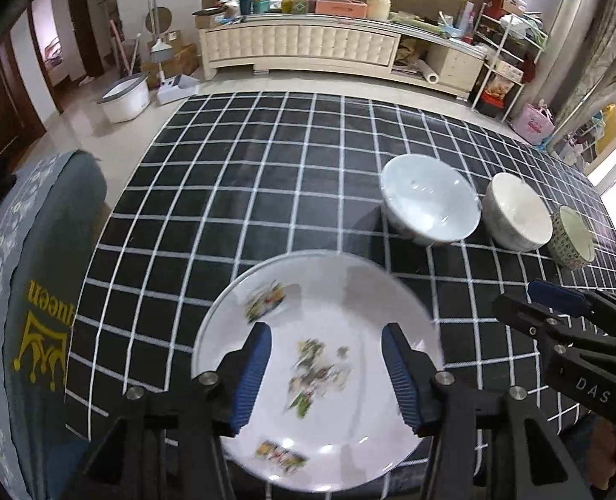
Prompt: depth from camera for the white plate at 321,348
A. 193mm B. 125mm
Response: A

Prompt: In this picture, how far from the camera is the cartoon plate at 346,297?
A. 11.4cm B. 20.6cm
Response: B

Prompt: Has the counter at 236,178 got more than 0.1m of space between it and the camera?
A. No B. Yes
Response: B

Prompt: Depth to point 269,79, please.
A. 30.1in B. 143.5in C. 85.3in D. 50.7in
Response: D

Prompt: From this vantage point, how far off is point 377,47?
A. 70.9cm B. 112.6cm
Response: B

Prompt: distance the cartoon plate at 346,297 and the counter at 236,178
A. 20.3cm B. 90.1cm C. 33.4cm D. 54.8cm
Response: A

